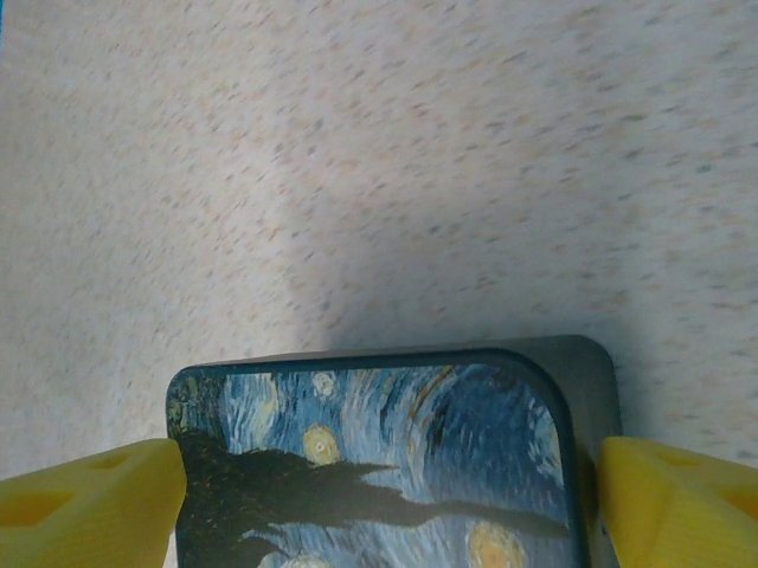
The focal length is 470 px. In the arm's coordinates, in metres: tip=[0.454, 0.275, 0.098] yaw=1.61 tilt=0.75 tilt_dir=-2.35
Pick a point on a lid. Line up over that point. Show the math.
Lid: at (379, 462)
Going straight down, the gripper lands at: (415, 447)
Gap right in the image ≈ -0.009 m
Gap up in the image ≈ -0.005 m
Image right, in the arm's axes = (cos(yaw), sin(yaw)) = (cos(1.61), sin(1.61)) = (-0.039, 0.999)
Image up, in the arm's axes = (-sin(yaw), cos(yaw)) = (-0.999, -0.039)
Move = gap right × image right + gap up × image up = -0.009 × (-0.039, 0.999) + (-0.005) × (-0.999, -0.039) = (0.005, -0.009) m
New position = tip + move = (0.454, 0.275) + (0.005, -0.009) = (0.459, 0.266) m
Distance to move = √(0.005² + (-0.009)²) = 0.010 m
Lined up already (within 0.02 m)? 0.010 < 0.02, so yes
